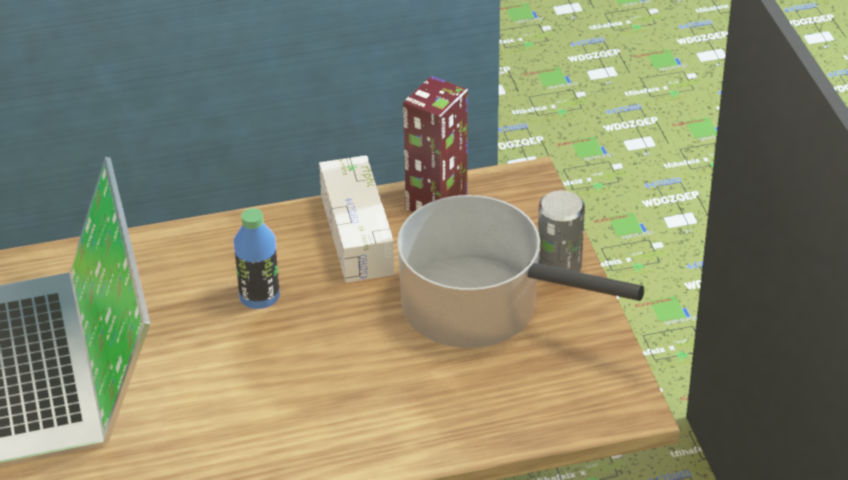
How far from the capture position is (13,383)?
272.4 centimetres

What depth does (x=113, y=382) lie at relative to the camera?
2626 mm

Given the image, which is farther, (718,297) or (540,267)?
(718,297)

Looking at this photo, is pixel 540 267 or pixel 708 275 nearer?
pixel 540 267

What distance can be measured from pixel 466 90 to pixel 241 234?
39.8 cm

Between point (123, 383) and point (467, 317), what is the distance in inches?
19.12

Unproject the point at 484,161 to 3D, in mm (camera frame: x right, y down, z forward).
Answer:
(107, -139, 3513)

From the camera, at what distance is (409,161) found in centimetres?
293.9

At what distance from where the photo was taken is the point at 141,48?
317.7 cm

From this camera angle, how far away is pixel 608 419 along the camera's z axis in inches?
105.36

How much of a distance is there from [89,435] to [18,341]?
0.218m

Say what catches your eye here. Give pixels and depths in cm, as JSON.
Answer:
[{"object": "box", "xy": [435, 143], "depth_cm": 288.3}, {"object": "laptop", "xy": [72, 340], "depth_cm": 278.7}]

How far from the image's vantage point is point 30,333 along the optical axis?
9.181 feet

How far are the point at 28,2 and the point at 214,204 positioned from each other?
53.2 cm

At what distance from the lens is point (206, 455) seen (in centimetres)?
263.7

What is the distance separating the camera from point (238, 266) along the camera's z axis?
2809 millimetres

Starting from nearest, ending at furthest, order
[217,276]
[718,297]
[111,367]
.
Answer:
1. [111,367]
2. [217,276]
3. [718,297]

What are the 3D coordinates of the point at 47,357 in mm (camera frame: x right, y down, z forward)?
(-525, 164, 2761)
